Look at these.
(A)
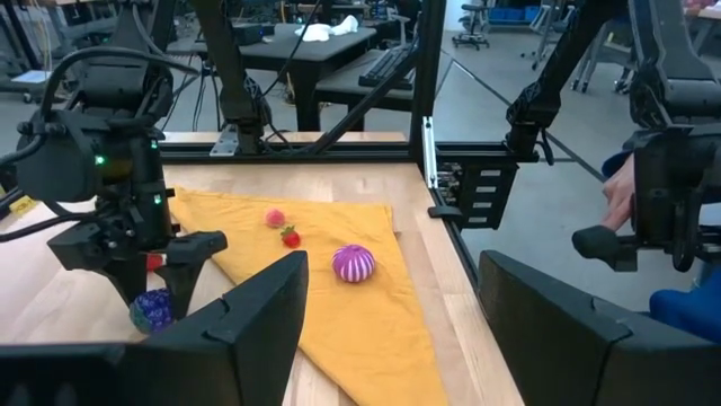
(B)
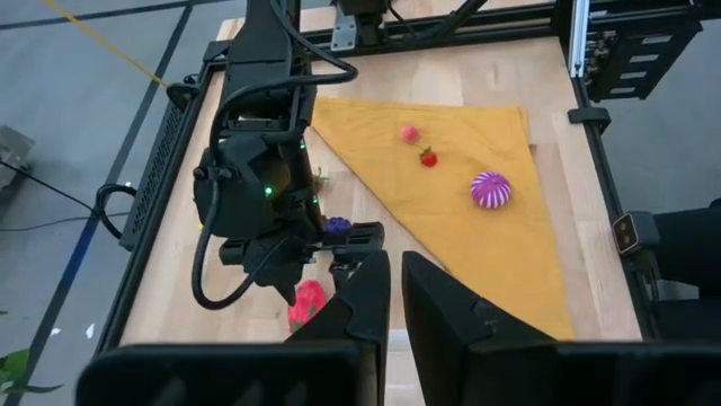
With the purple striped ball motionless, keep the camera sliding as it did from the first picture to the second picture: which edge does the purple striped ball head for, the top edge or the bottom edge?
the top edge

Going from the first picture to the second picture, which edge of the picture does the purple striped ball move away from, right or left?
left

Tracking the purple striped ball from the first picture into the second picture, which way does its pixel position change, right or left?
right

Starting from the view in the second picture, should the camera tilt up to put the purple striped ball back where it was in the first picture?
yes

